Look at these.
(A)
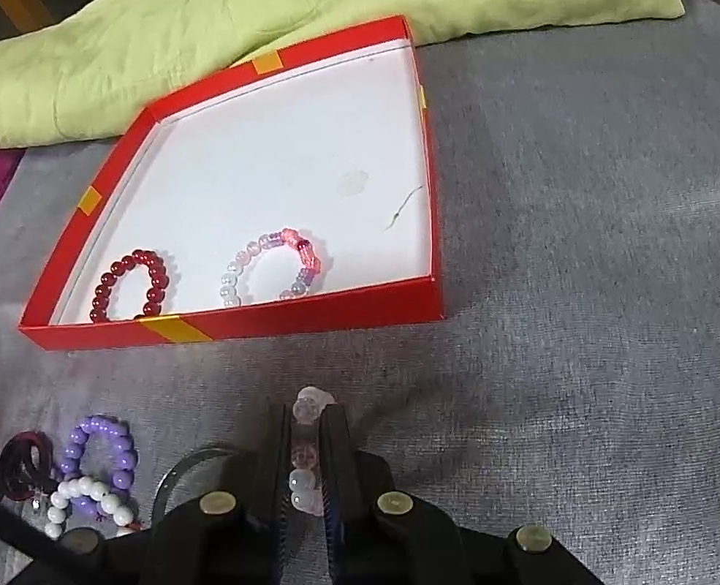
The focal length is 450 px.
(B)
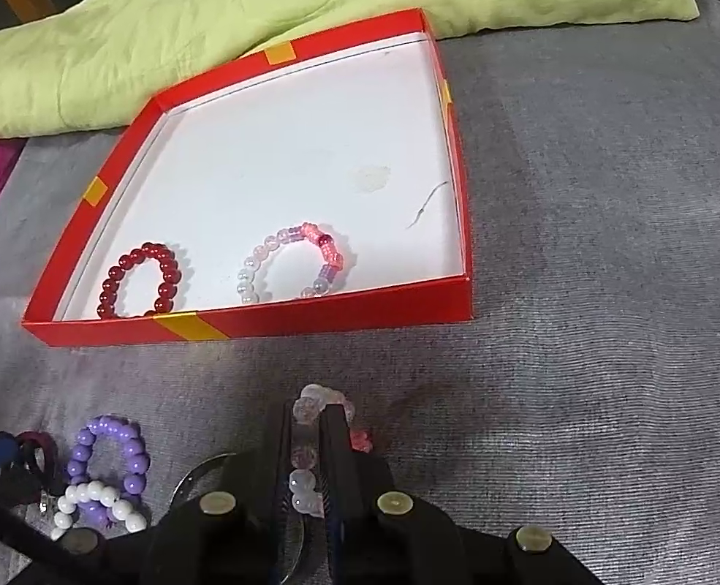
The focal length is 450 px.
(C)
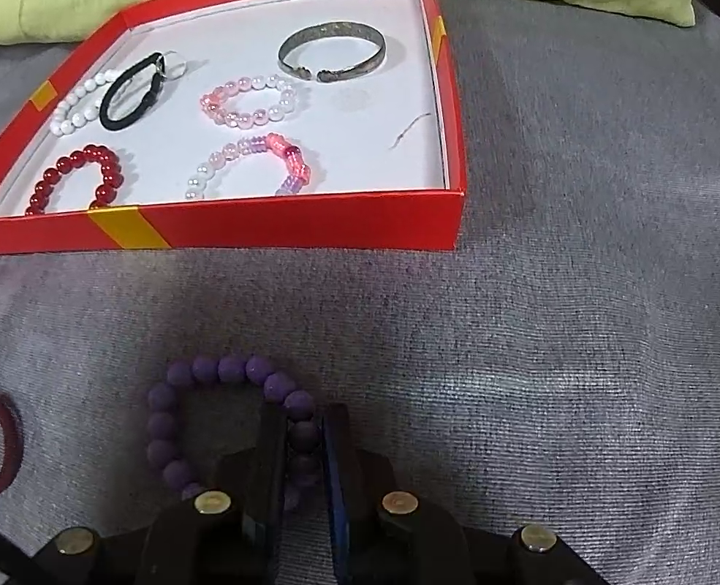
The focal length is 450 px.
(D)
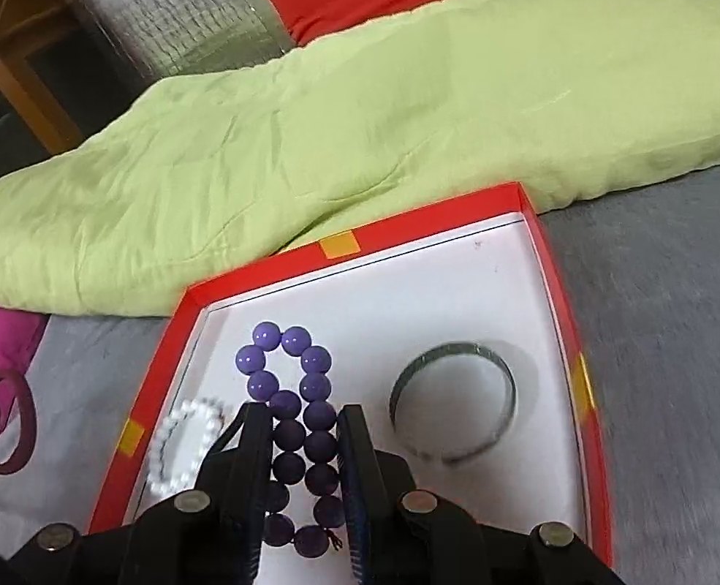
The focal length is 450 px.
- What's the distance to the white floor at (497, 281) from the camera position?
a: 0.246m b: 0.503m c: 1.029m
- a
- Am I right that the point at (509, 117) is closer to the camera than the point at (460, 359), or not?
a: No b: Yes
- a
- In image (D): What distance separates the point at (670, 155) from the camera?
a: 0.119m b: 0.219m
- b
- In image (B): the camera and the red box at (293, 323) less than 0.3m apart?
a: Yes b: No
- a
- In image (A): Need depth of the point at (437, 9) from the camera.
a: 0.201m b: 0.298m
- b
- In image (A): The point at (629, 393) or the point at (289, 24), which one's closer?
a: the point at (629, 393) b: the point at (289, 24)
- a
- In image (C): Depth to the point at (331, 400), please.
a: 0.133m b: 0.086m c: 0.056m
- a
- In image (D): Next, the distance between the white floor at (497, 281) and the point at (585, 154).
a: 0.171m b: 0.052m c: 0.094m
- c
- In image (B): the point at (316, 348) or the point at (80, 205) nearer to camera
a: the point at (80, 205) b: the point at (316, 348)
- b
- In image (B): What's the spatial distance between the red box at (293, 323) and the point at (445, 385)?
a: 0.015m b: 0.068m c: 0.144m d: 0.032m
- b
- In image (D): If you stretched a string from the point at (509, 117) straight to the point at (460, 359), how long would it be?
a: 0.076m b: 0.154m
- b
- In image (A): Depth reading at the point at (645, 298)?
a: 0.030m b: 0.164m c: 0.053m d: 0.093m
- b
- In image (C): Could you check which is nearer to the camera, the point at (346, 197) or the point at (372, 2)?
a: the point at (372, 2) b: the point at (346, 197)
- b
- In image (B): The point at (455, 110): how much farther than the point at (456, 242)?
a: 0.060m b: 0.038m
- a
